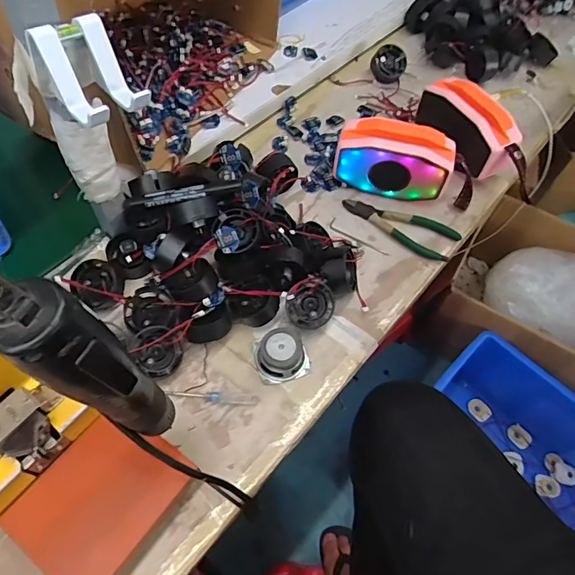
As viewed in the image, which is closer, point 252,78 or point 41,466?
point 41,466

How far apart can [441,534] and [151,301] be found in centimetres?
39.2

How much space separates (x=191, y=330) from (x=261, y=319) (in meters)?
0.079

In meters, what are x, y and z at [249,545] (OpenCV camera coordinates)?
(-0.082, 0.553, 1.011)

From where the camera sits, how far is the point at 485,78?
757 millimetres

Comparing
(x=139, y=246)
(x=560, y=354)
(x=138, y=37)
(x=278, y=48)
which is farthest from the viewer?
(x=560, y=354)

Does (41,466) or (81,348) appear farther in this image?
(41,466)

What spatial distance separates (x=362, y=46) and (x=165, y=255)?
50.5cm

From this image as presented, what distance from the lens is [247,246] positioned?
20.58 inches

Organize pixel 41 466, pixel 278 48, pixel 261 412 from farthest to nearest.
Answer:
pixel 278 48 → pixel 261 412 → pixel 41 466

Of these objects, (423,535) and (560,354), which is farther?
(560,354)

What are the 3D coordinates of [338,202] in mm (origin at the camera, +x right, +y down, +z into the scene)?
(68, -114, 631)

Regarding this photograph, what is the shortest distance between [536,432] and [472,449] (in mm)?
719

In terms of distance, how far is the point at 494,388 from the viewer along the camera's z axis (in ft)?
3.776

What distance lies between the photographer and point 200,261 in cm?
52.6

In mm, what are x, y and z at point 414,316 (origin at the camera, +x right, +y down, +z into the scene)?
(332, 76, 1228)

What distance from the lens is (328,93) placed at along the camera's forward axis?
0.743 meters

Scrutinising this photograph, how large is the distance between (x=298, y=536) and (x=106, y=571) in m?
0.765

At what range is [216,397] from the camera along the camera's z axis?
1.597 ft

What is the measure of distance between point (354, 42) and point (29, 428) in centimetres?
70.7

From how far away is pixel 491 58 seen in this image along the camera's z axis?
73.6cm

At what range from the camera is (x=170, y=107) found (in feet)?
2.098

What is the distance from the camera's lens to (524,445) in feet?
3.881
